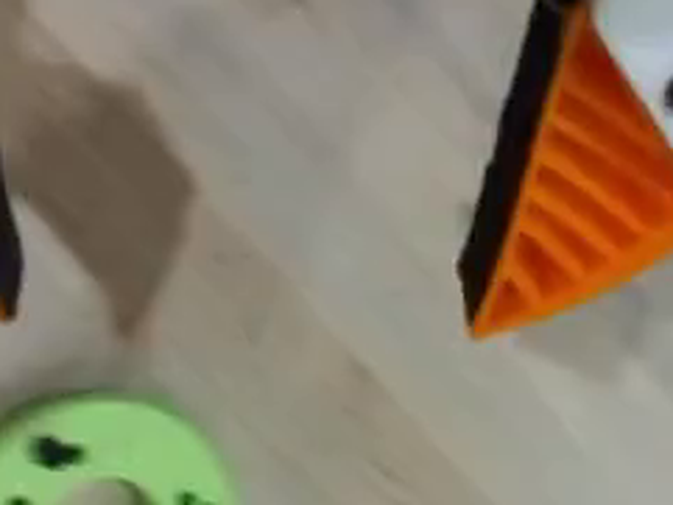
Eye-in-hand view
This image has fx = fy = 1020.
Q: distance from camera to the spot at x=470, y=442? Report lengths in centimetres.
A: 39.1 cm
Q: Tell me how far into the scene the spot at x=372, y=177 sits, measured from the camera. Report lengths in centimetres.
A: 37.7 cm
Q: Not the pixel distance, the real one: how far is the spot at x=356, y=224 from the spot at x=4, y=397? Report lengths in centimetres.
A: 13.8 cm
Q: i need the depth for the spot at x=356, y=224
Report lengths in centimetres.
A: 37.3 cm
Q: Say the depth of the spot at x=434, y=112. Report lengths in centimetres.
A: 39.2 cm
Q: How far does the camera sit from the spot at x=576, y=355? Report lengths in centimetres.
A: 41.9 cm
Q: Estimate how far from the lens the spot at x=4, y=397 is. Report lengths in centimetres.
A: 30.9 cm
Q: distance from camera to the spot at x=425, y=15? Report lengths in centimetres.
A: 39.2 cm
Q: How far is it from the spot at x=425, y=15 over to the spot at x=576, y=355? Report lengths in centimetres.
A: 14.8 cm
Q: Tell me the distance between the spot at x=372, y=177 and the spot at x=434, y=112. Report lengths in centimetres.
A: 3.7 cm
